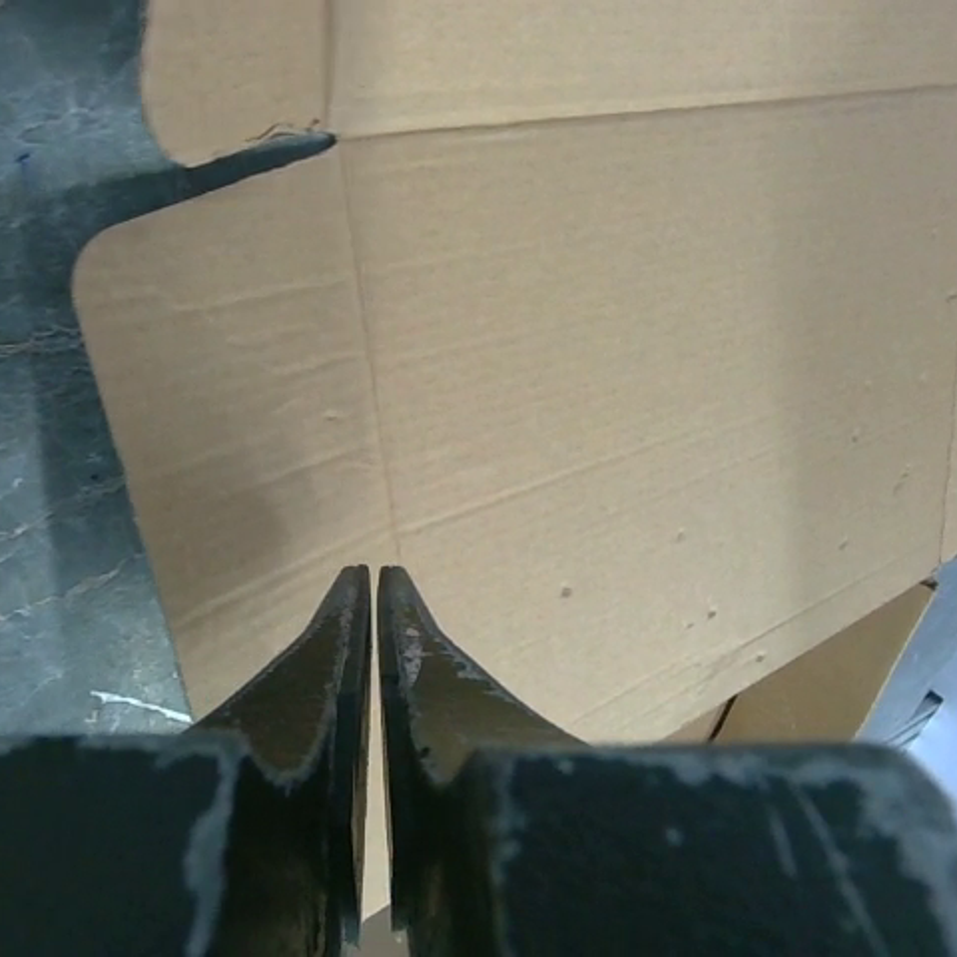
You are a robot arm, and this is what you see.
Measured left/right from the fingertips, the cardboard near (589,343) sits 6 cm to the right.
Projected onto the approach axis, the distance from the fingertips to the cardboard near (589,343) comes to 7 cm.
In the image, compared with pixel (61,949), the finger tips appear higher.
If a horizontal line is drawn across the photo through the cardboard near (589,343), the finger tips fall below it.
